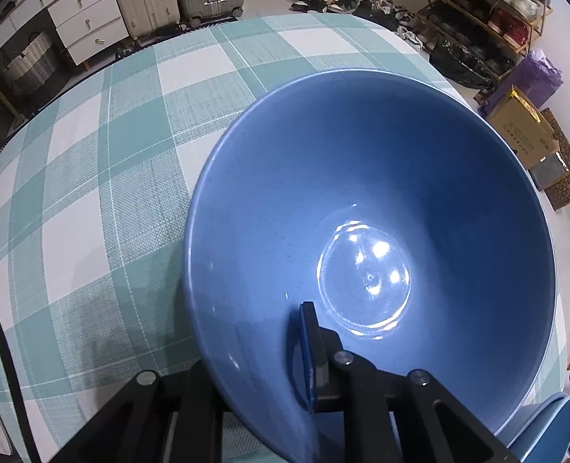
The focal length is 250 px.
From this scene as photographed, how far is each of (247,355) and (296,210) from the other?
0.221 feet

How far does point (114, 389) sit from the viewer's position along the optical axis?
0.11 meters

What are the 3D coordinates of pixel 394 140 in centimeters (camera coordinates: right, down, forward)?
(5.6, -4.8, 11.5)

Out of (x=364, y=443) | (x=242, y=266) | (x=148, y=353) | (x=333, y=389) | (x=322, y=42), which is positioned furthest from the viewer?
(x=322, y=42)

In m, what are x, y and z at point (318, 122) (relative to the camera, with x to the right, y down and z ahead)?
(0.014, -0.047, 0.099)

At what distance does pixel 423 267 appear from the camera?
13.4cm

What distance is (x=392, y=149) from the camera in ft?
0.39

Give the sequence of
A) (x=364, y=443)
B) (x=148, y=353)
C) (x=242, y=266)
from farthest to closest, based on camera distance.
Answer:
1. (x=148, y=353)
2. (x=242, y=266)
3. (x=364, y=443)

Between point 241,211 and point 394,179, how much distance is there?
0.297ft

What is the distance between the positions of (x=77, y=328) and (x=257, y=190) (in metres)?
0.17

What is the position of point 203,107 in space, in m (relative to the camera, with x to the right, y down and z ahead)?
(-0.070, -0.108, 0.190)

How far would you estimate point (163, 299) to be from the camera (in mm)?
139

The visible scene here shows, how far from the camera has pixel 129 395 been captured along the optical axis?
49 mm

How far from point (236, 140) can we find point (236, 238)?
3.2 cm

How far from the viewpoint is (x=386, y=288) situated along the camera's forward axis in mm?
134

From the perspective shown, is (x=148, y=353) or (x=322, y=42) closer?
(x=148, y=353)

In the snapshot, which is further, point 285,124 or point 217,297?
point 285,124

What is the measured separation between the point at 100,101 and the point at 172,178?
0.17 meters

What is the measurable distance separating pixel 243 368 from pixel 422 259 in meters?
0.12

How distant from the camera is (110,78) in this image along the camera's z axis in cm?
20.9

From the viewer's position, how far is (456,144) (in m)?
0.10

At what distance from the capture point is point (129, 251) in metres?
0.15
